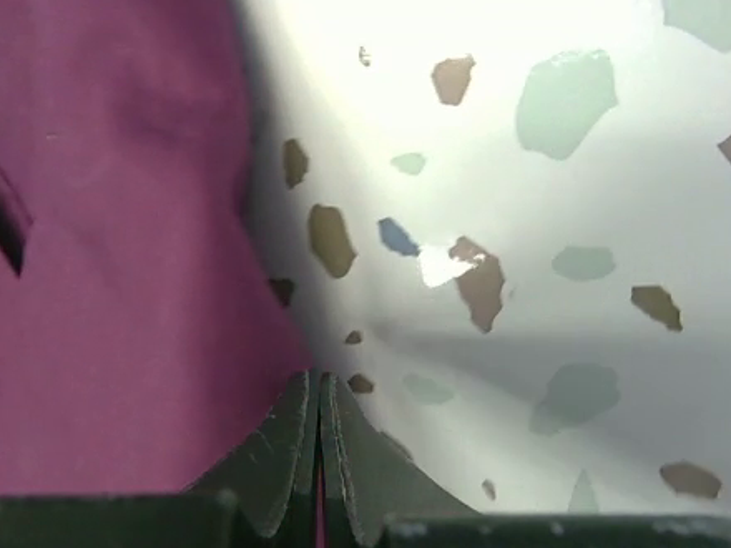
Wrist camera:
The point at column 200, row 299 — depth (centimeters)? It's about 15.0 cm away.
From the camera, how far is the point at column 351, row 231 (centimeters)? About 15.4 cm.
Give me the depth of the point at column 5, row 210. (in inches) Depth: 9.5 in.
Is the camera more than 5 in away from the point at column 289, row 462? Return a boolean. false
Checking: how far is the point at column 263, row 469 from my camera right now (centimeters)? 8.7 cm from the camera.
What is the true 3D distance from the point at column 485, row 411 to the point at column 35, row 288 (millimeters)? They're about 164 mm apart.
